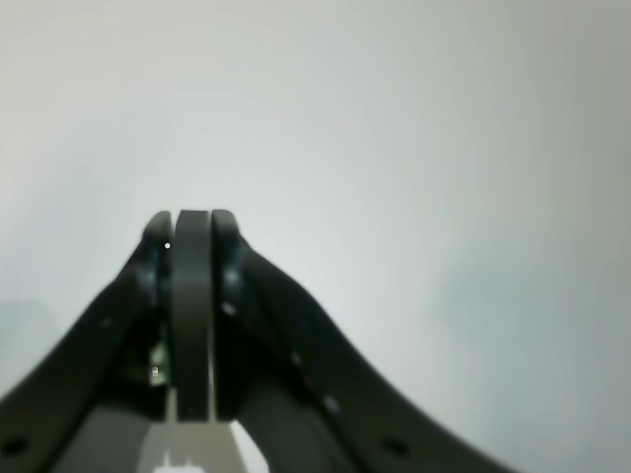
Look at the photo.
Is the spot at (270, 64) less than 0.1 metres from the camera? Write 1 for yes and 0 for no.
0
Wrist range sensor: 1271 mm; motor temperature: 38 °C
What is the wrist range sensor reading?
The wrist range sensor reads 1271 mm.
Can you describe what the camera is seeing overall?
Most of the view is a pale, blurry surface with no distinct objects on it. A dark gripper reaches in from the bottom of the picture, with its fingers close together.
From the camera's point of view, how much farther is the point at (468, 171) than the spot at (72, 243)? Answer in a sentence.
The depth of the point at (468, 171) minus the depth of the spot at (72, 243) comes out to 0.042 metres.
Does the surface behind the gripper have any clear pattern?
No, it looks plain and smooth, with only soft, blurry changes in shade.
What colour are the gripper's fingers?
The gripper's fingers are black.
